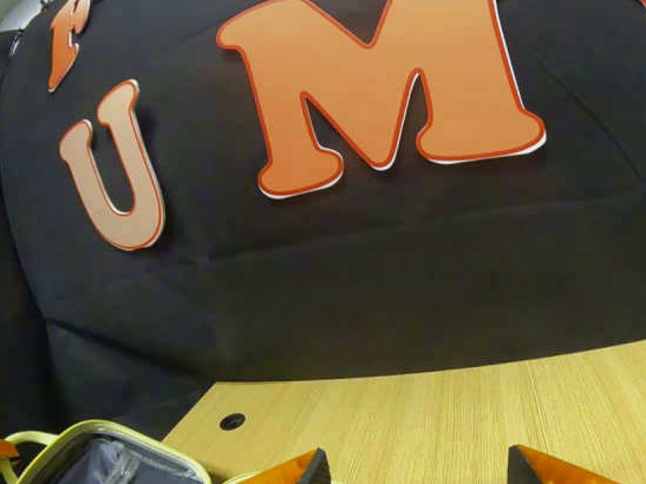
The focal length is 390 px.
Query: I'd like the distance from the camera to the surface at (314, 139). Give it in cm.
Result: 44.0 cm.
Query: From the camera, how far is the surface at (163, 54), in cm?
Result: 45.9 cm.
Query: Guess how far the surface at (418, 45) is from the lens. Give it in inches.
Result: 14.1 in.
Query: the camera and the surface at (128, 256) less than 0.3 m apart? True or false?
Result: False.
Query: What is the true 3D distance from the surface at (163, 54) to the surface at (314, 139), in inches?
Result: 11.6 in.
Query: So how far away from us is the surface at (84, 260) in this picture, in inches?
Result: 25.8 in.
